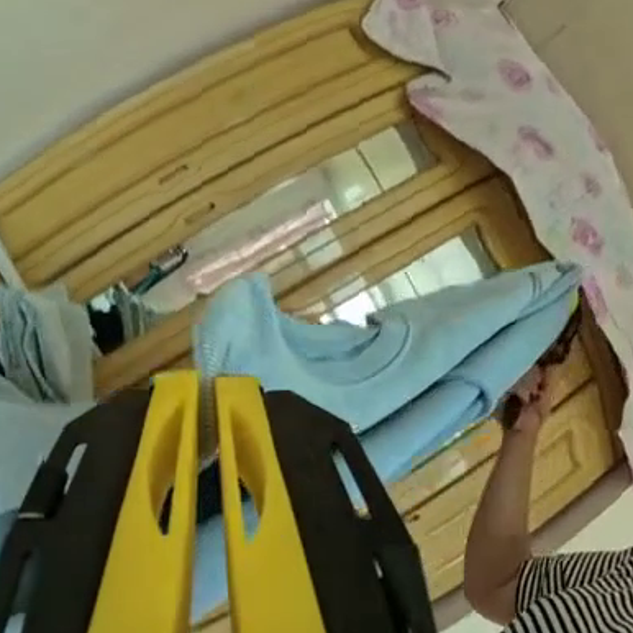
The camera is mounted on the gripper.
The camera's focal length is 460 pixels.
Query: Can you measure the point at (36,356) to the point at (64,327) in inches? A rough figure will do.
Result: around 4 inches
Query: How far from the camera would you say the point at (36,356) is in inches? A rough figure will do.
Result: around 29 inches
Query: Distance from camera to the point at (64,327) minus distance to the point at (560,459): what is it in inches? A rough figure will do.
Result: around -38 inches
